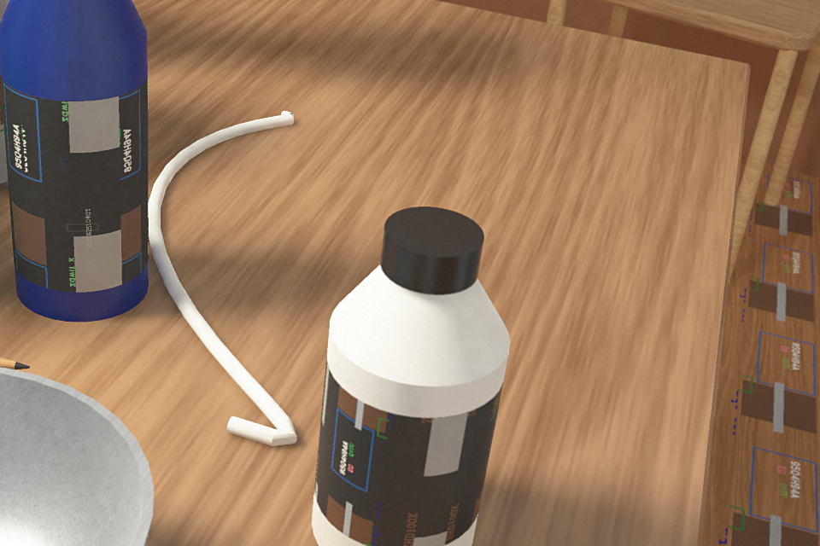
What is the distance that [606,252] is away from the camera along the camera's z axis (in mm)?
598

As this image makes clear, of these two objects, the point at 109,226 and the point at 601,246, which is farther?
the point at 601,246

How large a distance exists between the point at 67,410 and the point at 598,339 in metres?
0.247

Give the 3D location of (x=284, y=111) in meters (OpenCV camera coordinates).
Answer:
(-0.072, -0.093, 0.682)

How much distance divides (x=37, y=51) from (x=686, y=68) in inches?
20.38

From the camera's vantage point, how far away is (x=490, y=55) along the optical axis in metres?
0.812

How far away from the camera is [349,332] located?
36.0 cm

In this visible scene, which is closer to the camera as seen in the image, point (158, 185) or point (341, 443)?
point (341, 443)

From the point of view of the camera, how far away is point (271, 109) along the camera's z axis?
69.8 cm

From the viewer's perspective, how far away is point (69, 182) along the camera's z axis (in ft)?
1.519

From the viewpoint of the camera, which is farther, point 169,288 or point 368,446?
point 169,288

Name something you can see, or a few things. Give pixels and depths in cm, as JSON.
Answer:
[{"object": "bottle", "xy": [411, 391], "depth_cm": 35.1}]

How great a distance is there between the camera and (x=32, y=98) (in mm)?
446

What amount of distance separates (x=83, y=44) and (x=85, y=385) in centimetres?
13.0

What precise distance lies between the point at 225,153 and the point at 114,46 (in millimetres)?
200

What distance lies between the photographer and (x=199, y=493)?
0.420m

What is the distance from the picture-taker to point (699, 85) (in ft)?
2.647

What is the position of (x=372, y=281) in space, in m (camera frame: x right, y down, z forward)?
(-0.011, 0.003, 0.362)
